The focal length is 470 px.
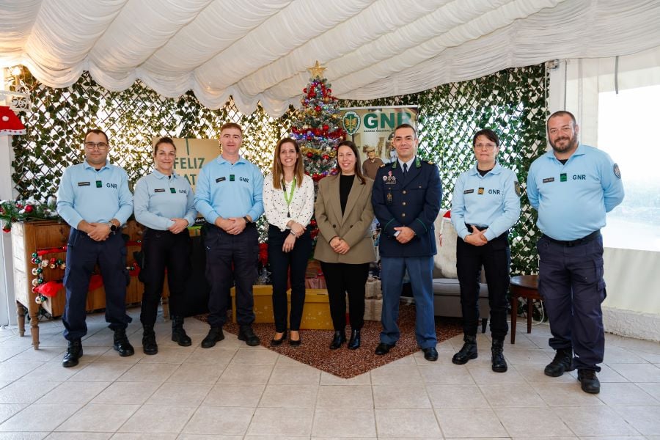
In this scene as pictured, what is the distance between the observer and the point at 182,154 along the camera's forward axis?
18.9 feet

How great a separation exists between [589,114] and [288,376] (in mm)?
3276

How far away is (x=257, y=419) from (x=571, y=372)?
2.11 m

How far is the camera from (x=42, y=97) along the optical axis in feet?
15.6

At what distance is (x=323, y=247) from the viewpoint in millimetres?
3520

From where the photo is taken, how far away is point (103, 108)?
5.21 meters

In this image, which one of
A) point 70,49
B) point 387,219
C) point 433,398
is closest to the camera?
point 433,398

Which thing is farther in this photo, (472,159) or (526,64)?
(472,159)

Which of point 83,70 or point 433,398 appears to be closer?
point 433,398

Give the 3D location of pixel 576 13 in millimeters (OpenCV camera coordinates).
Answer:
(2008, -1685, 3875)

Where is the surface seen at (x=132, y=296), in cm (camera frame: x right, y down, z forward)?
(-192, 75, 462)

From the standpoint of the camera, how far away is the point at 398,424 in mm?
2490

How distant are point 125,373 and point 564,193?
310 cm

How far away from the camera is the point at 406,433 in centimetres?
240

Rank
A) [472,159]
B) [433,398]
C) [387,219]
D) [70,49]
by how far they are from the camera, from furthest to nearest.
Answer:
[472,159] > [70,49] > [387,219] > [433,398]

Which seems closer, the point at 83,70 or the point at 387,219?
the point at 387,219

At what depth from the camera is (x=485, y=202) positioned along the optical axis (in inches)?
127

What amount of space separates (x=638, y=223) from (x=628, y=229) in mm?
95

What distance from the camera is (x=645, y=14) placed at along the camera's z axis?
358cm

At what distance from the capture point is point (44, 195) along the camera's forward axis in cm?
481

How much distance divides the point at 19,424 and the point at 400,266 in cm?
247

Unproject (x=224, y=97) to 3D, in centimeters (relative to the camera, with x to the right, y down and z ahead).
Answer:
(-135, -156, 606)

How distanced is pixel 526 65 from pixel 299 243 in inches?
104
